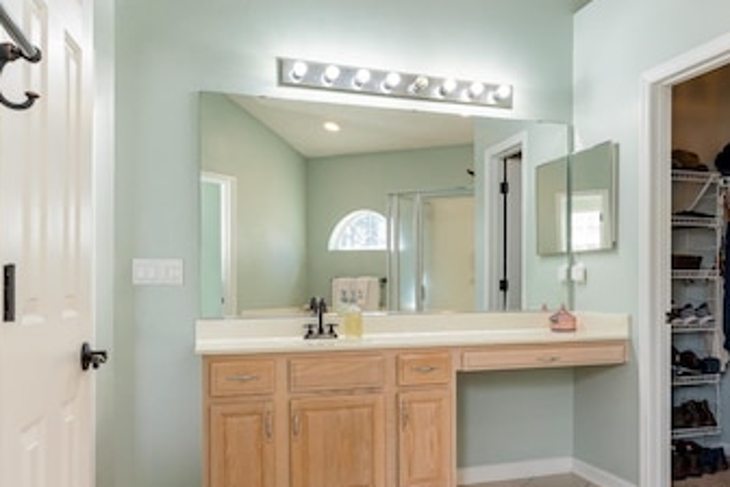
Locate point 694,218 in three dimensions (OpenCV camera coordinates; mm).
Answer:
(2102, -167, 3902)

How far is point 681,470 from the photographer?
3.51 m

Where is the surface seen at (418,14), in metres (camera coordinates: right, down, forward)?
(0.31, -1.22, 3.65)

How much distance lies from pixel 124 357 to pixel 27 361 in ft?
6.59

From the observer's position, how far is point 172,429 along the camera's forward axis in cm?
317

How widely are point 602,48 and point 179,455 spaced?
3060 millimetres

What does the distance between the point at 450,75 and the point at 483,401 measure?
72.0 inches

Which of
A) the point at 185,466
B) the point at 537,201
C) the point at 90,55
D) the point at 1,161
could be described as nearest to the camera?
the point at 1,161

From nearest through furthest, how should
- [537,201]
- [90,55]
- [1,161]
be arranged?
1. [1,161]
2. [90,55]
3. [537,201]

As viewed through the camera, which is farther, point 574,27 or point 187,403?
point 574,27

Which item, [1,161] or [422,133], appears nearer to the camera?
[1,161]

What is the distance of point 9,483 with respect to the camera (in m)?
1.11

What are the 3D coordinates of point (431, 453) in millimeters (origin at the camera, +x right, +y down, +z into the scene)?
(311, 972, 2892)

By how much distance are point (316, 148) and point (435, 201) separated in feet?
2.26

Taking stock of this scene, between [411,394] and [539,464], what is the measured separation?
1.22 metres

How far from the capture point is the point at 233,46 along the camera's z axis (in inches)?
134

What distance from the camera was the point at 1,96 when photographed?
3.48 ft

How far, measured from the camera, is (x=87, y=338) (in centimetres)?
164

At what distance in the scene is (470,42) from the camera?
146 inches

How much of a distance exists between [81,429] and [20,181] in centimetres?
66

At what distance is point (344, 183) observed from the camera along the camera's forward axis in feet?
11.5

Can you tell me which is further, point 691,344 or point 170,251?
point 691,344

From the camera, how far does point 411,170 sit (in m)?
3.61
